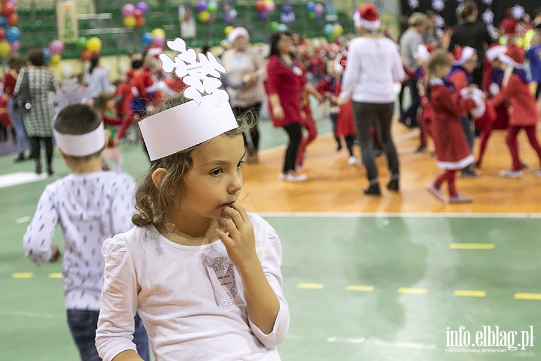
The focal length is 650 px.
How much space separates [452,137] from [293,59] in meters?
2.66

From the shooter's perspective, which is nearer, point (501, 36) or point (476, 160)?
point (476, 160)

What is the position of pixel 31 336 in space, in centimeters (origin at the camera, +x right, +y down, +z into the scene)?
(-135, 88, 370)

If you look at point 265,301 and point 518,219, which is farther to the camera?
point 518,219

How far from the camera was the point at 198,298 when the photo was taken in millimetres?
1544

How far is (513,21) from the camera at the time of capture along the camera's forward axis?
605 inches

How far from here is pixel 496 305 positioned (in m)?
3.61

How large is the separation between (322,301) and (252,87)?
5.02 metres

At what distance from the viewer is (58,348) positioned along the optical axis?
3.51 metres

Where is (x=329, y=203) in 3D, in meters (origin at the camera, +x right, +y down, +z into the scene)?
(0.57, 0.22, 6.29)

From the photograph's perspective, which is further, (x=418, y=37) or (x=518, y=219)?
(x=418, y=37)

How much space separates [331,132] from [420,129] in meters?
2.67

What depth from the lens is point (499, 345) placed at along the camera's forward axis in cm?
319

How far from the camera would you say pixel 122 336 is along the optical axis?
160cm

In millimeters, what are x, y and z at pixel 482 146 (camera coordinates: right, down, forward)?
(2317, -370, 7141)

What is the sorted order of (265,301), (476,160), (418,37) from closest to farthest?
(265,301), (476,160), (418,37)

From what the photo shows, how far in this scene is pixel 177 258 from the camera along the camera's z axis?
5.11ft

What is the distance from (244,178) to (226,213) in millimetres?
6087

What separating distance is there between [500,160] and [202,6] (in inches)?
503

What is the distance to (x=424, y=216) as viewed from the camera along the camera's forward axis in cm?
552

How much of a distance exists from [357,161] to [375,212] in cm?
244

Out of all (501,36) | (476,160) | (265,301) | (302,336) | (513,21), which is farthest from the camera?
(501,36)

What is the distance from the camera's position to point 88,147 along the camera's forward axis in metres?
2.56
